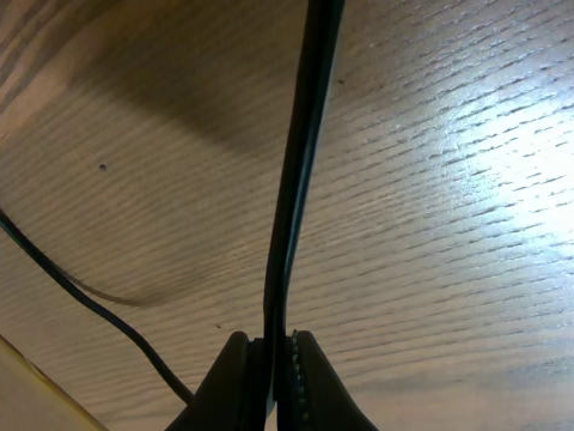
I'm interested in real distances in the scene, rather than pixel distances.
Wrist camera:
The point at [134, 243] lies at a distance from the point at [258, 272] of about 6.4 cm.
In this image, the depth of the point at [508, 322] is roughly 16.1 cm.
Looking at the point at [10, 269] and the point at [212, 206], the one further back is the point at [10, 269].
In camera coordinates, the point at [55, 305] has a depth of 23.3 cm.
The z-distance from the camera to the point at [134, 243] is 18.7 cm.
The distance from the camera to the point at [129, 371] is 25.1 cm.
The camera is separated from the point at [258, 272] by 17.8 cm.
